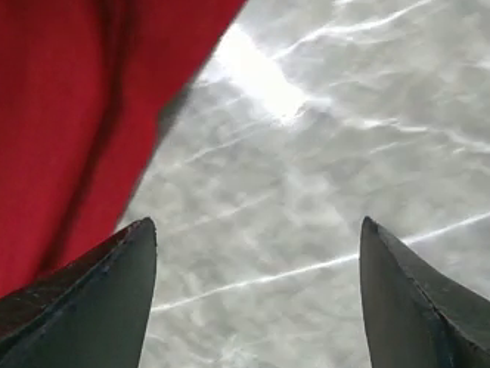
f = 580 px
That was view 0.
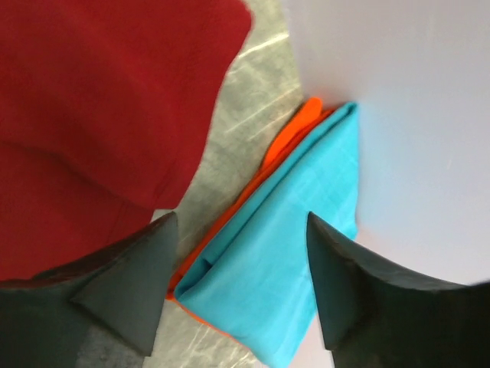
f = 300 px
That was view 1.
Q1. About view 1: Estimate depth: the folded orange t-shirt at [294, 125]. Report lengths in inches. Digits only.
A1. 10.0

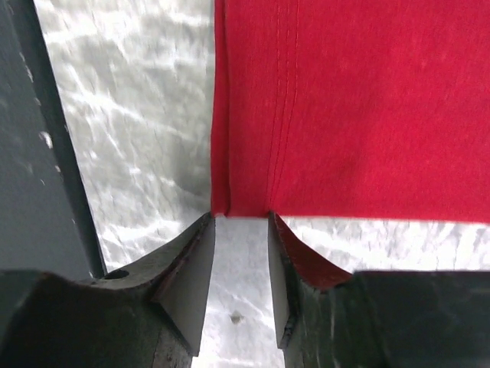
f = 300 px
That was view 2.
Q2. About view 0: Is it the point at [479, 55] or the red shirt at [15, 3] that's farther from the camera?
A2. red shirt at [15, 3]

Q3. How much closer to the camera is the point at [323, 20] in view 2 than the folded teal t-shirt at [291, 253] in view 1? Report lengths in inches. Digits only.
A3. 5.9

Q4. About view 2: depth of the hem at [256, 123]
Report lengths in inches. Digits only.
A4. 4.9

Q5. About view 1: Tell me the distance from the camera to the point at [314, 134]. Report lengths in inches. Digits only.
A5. 9.5

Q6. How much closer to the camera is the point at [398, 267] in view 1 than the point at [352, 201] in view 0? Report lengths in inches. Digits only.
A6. 7.8

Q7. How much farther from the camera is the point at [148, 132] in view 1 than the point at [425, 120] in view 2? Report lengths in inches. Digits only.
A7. 1.3

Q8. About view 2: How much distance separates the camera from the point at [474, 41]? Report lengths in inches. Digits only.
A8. 4.5

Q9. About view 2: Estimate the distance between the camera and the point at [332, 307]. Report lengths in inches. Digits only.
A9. 1.8

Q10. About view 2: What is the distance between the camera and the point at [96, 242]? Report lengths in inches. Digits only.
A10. 6.0

